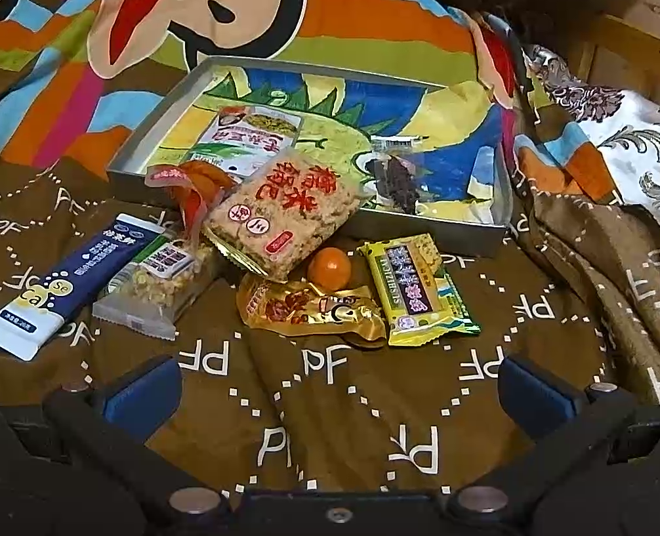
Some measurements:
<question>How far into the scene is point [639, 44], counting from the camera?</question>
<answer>53.2 centimetres</answer>
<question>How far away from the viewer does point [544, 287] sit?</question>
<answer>33.9 centimetres</answer>
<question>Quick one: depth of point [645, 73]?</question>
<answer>53.1 centimetres</answer>
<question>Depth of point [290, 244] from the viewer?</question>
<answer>32.3 centimetres</answer>
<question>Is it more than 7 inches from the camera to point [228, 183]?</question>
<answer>yep</answer>
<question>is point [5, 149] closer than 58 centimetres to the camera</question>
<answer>yep</answer>
